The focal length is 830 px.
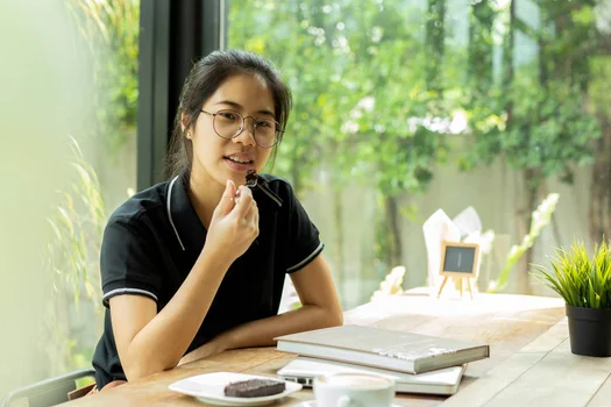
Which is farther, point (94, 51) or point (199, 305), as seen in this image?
point (94, 51)

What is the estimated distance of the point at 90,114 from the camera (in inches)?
108

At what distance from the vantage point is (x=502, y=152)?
2960mm

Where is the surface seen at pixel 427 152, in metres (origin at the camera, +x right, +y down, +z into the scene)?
(0.45, -0.19, 3.05)

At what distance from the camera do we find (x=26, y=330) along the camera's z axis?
97.2 inches

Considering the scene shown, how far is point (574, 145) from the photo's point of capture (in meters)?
2.86

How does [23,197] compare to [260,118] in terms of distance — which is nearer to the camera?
[260,118]

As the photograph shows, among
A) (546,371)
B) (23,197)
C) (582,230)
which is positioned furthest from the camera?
(582,230)

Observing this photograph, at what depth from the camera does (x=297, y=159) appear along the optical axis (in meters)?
3.19

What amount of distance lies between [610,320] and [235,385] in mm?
750

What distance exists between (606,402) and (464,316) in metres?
0.93

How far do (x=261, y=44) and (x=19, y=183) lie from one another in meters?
1.19

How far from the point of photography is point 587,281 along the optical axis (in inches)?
59.2

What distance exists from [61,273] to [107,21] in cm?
87

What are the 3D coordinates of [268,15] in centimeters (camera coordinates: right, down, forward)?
(-14, -73, 323)

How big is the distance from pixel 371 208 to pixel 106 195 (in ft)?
3.18

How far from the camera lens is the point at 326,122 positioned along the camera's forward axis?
3163 millimetres

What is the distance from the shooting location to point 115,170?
2.89 meters

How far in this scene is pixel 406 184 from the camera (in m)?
3.08

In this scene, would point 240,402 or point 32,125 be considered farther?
point 32,125

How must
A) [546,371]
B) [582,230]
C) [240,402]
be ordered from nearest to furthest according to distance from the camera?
[240,402] < [546,371] < [582,230]

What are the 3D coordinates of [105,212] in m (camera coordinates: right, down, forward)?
(-0.67, 0.03, 2.79)

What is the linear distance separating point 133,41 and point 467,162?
4.18 ft
